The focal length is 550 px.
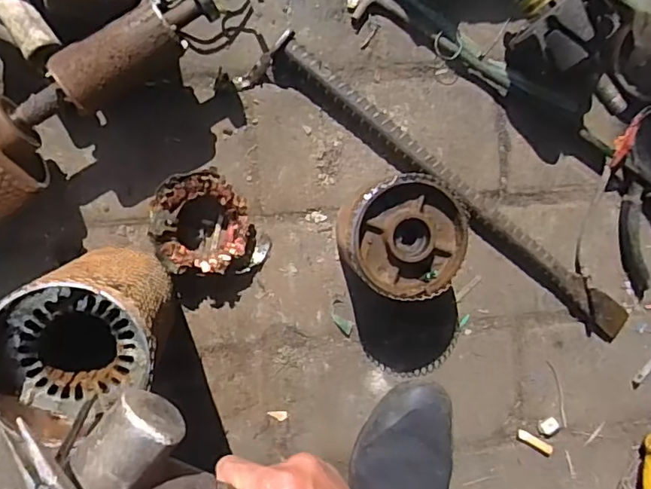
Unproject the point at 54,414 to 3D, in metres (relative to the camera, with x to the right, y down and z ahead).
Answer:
(-0.179, 0.112, 0.360)

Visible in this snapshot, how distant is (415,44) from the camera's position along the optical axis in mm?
515

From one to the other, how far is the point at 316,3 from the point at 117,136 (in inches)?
8.51

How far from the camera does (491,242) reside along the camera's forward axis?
53.7 centimetres

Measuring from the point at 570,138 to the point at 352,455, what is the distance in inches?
15.01

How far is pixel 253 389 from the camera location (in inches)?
20.81

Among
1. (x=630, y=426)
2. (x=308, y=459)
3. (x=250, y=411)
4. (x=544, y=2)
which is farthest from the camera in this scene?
(x=630, y=426)

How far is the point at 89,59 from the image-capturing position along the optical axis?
40.0 centimetres

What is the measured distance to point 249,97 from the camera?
19.63 inches

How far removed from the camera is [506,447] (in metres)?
0.57

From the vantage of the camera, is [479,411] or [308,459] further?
[479,411]

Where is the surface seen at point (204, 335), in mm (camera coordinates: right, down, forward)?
(-115, 86, 518)

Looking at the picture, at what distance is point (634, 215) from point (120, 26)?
1.655ft

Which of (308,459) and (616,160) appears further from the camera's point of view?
(616,160)

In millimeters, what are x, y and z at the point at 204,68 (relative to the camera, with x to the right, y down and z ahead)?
(-109, -158, 489)

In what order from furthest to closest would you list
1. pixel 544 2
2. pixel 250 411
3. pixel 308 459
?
pixel 250 411 > pixel 544 2 > pixel 308 459

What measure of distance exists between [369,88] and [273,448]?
1.179 feet

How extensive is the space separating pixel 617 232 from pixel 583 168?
0.252 feet

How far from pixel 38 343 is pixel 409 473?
33.7 cm

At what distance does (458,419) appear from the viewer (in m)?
0.55

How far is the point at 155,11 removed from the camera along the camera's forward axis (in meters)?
0.40

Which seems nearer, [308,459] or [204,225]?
[308,459]

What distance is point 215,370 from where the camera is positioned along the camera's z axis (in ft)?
1.71
